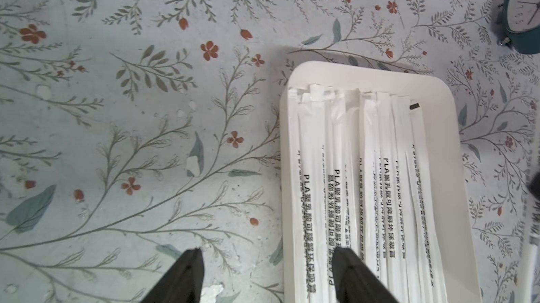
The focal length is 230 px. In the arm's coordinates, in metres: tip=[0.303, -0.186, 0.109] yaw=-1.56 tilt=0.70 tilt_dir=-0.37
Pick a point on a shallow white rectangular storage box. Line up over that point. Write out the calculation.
Shallow white rectangular storage box: pixel (426, 89)
Going straight down, the gripper lands at: (240, 217)
Offset right in the picture ≈ 0.188 m
Offset up in the picture ≈ 0.115 m
Picture right, in the arm's axes = (cos(yaw), sin(yaw)) = (cos(-1.56), sin(-1.56)) = (0.011, -1.000)
Picture up, in the arm's axes = (-sin(yaw), cos(yaw)) = (1.000, 0.011)
Move = offset right * picture right + offset up * picture up = 0.188 * (0.011, -1.000) + 0.115 * (1.000, 0.011) = (0.117, -0.187) m
New position = tip + move = (0.303, -0.186) + (0.117, -0.187) = (0.420, -0.373) m
Distance to move = sqrt(0.117^2 + (-0.187)^2) = 0.221 m
Lined up already (within 0.02 m)? 0.221 >= 0.02, so no
